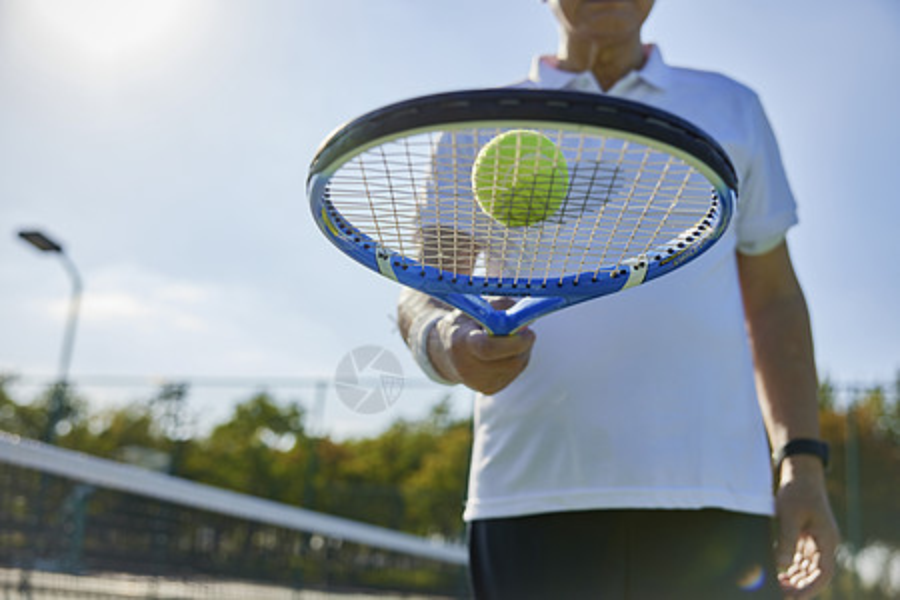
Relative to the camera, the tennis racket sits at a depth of 100.3 centimetres.
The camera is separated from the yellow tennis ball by 94.2 centimetres.
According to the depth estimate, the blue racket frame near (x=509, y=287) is 99.6 centimetres from the camera.
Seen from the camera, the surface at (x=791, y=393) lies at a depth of 117.4 centimetres.
